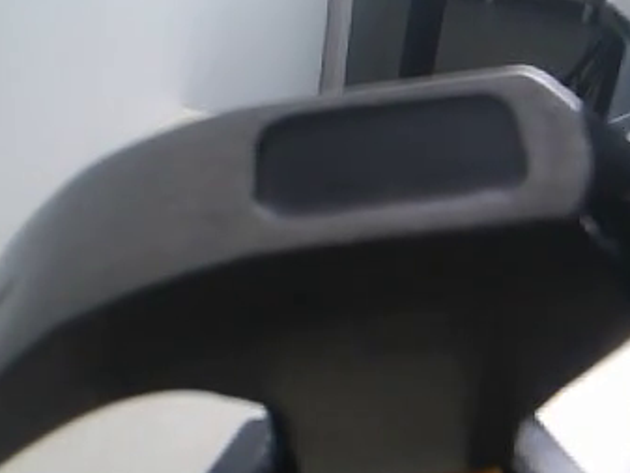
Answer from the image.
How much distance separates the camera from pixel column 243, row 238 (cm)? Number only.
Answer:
7.1
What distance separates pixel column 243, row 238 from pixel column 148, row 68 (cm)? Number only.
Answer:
84.9
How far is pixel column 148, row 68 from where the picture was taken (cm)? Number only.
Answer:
89.0
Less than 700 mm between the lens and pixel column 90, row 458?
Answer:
Yes.
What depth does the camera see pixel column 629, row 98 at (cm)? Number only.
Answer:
209.0
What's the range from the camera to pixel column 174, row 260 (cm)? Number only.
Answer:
7.2
